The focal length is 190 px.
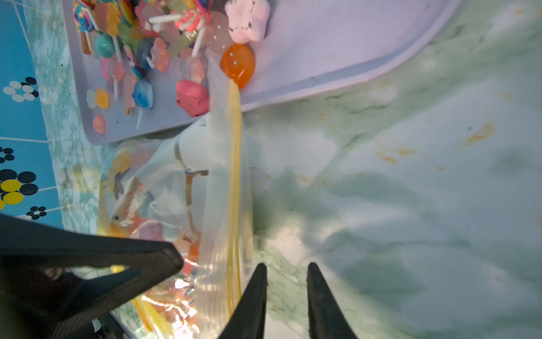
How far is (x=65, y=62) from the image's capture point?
30.4 centimetres

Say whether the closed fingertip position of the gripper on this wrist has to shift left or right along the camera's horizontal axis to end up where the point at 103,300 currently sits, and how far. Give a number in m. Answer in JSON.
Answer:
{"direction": "left", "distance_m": 0.085}

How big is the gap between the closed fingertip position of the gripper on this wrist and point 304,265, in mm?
21

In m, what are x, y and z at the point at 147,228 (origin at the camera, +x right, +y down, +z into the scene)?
(-0.082, 0.035, 0.115)

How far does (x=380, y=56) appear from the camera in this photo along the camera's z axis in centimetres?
7.8

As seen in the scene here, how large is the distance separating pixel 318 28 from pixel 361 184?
0.237 ft

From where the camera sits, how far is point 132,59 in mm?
159

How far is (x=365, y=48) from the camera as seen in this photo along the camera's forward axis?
81mm

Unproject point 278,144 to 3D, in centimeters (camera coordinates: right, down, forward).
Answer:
(-0.1, -1.2, 11.2)

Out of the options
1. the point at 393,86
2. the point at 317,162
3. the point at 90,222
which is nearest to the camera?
the point at 393,86

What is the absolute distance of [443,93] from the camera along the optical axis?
0.07 metres

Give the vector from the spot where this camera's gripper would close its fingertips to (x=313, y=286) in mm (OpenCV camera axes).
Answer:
(13, -5, -18)

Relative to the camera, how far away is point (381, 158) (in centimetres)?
8.5

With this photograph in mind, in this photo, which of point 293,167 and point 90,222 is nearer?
point 293,167

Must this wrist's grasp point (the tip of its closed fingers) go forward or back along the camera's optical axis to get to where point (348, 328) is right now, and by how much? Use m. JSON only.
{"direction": "back", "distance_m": 0.036}

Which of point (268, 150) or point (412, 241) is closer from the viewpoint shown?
point (412, 241)

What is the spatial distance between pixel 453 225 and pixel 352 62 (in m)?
0.07

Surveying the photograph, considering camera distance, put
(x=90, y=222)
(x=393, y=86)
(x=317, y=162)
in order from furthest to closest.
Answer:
(x=90, y=222) > (x=317, y=162) > (x=393, y=86)

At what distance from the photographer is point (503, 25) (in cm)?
6.2

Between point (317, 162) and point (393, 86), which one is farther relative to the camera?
point (317, 162)

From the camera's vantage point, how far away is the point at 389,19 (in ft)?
0.25

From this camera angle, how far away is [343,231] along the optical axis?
0.10 meters

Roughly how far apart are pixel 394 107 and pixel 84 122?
0.35 meters

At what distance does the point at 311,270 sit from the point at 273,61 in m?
0.10

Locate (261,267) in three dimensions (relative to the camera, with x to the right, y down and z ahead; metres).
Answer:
(-0.009, 0.044, 0.087)

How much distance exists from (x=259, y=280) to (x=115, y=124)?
9.78 inches
